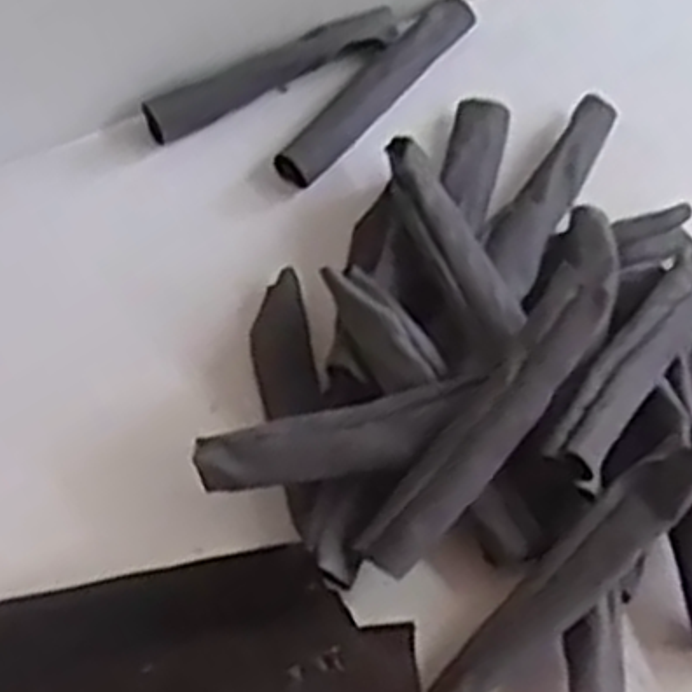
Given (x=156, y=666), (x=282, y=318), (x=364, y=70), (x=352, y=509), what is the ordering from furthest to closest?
(x=364, y=70) → (x=282, y=318) → (x=352, y=509) → (x=156, y=666)

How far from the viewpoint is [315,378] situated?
28.65 inches

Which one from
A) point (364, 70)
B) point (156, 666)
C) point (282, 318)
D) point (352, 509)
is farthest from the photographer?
point (364, 70)

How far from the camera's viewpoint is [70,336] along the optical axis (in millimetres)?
743

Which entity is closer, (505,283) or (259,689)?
(259,689)

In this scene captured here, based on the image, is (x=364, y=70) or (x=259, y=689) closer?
(x=259, y=689)

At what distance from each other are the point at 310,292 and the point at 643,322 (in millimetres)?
197

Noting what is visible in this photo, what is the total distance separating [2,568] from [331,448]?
19.8 centimetres

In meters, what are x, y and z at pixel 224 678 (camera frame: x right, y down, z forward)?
(-0.060, 0.165, 0.608)

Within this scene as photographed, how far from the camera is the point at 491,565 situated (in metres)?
0.674

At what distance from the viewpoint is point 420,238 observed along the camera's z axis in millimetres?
725

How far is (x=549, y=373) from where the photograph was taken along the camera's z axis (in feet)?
2.150

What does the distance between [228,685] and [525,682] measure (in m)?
0.156

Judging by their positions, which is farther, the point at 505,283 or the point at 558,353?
the point at 505,283

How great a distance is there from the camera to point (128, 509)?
2.287 feet

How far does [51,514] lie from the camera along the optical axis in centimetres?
69.4

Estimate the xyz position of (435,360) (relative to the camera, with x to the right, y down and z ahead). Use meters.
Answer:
(0.050, 0.008, 0.683)

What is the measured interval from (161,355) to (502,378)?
0.215m

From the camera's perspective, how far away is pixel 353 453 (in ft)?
2.123

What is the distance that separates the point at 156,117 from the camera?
80.0cm

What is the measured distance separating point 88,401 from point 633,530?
1.051 ft

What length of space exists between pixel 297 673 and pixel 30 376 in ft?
0.826

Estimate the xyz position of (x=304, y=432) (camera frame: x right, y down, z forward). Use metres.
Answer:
(-0.022, 0.046, 0.651)
